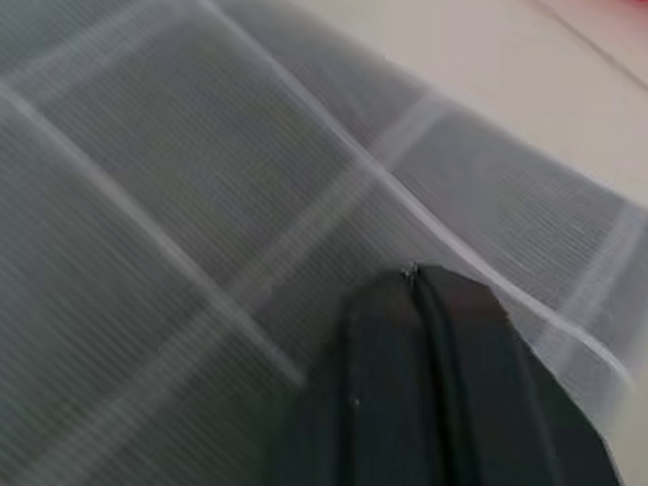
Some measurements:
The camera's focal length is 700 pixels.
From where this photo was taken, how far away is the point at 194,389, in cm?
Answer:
8.2 cm.
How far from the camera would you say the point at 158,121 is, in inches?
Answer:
4.0 in.
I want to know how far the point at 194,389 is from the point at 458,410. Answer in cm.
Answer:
3.4 cm.
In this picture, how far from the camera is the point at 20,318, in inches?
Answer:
3.3 in.
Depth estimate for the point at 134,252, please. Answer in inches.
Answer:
3.6 in.
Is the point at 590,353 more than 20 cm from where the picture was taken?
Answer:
No.
